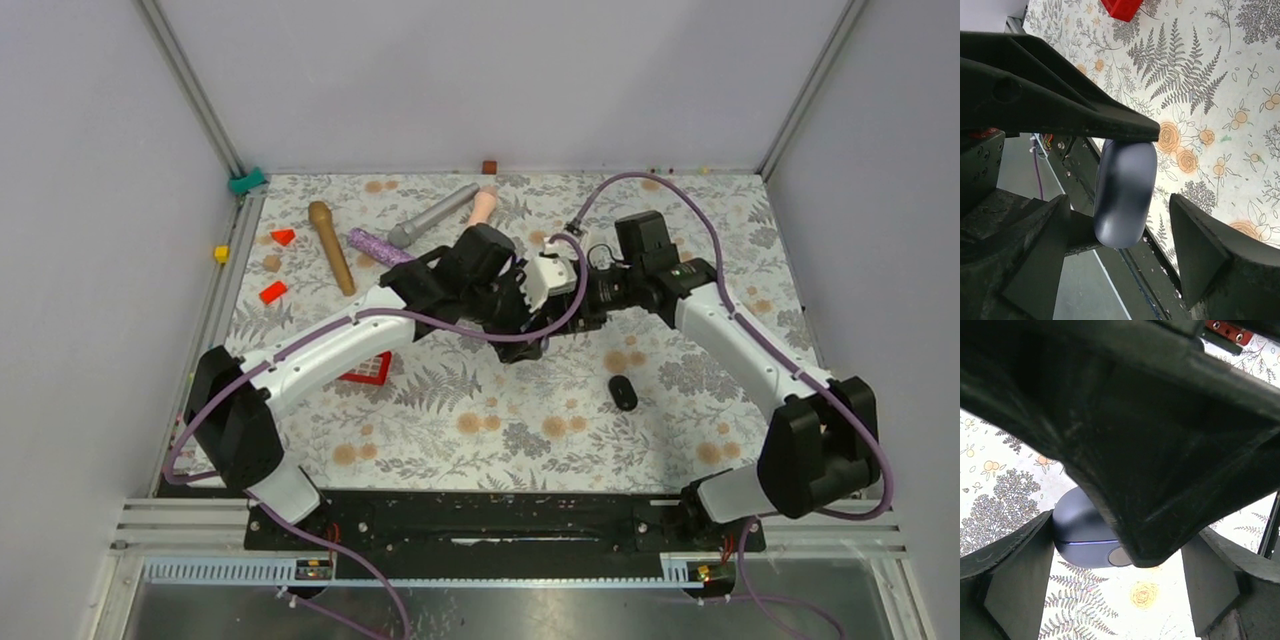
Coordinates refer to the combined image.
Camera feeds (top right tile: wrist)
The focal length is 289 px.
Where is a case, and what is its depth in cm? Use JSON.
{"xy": [1124, 190], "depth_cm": 13.2}
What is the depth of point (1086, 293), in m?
0.538
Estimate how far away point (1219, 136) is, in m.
0.310
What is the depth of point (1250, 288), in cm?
5.6
